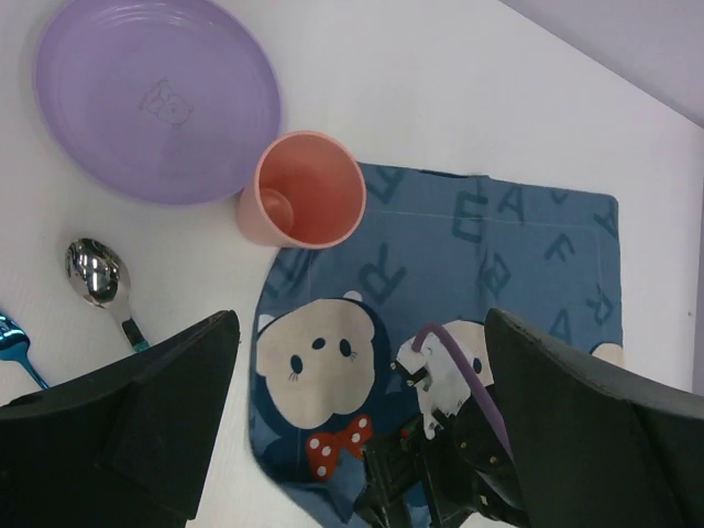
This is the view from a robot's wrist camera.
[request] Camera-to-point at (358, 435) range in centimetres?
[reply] approximately 45.9 cm
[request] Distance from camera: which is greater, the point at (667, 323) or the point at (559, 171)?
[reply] the point at (667, 323)
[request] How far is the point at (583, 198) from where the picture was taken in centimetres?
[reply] approximately 63.8 cm
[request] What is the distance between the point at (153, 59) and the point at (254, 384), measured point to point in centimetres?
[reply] approximately 31.7 cm
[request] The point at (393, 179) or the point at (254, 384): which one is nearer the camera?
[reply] the point at (254, 384)
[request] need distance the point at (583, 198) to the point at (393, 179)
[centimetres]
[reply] approximately 32.9 cm
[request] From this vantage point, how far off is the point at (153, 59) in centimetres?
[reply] approximately 39.0 cm
